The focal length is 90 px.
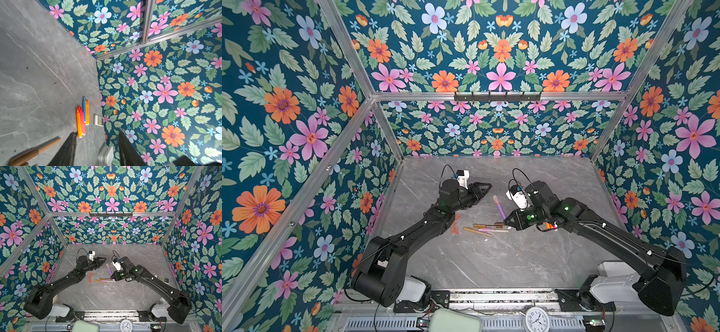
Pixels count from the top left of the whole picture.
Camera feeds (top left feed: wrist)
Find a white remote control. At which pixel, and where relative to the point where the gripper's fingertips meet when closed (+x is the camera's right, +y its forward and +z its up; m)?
(99, 120), offset (-0.068, 0.497, -0.172)

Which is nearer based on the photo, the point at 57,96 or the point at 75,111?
the point at 57,96

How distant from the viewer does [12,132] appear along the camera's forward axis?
0.555 feet

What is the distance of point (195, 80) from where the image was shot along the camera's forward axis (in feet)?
2.197

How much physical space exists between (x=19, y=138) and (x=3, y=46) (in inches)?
7.85

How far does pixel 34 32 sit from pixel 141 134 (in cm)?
80.4

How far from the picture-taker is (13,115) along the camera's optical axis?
0.580 feet

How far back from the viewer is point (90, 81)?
23.97 inches

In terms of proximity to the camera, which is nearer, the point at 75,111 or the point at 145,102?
the point at 75,111

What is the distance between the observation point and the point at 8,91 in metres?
0.175

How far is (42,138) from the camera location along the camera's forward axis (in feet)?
0.755

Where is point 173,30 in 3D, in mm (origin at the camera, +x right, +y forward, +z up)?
(419, 705, 338)

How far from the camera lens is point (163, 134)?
2.204ft

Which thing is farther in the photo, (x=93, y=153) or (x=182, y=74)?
(x=182, y=74)

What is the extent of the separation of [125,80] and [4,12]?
0.705 m

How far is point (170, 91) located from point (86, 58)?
607 millimetres

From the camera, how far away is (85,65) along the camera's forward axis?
579 millimetres

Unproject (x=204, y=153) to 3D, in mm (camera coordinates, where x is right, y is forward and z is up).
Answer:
(528, 612, -379)
